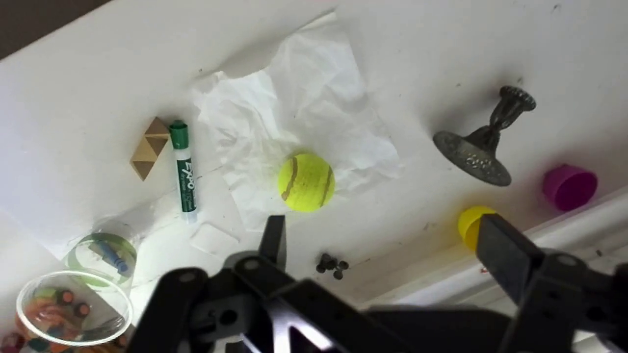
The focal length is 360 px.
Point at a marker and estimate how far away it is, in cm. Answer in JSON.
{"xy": [184, 171], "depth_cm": 38.0}
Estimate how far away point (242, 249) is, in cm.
46.0
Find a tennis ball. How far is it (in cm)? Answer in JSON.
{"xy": [306, 183], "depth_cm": 36.4}
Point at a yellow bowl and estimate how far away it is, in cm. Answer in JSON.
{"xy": [472, 222], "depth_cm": 45.8}
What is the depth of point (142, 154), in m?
0.361
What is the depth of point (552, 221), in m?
0.438
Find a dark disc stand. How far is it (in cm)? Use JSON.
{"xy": [485, 142], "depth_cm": 38.7}
